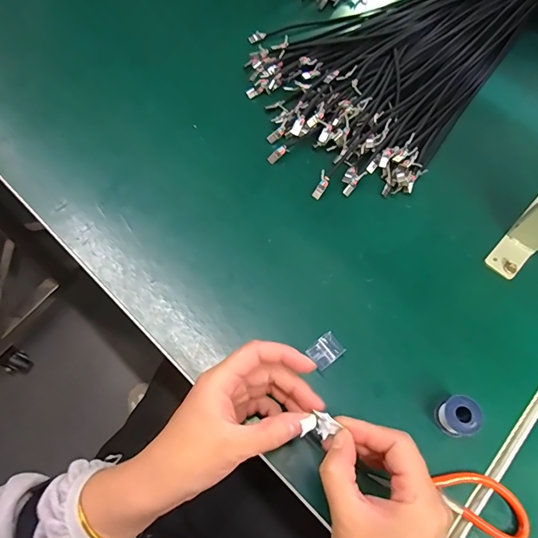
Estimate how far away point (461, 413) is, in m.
0.314
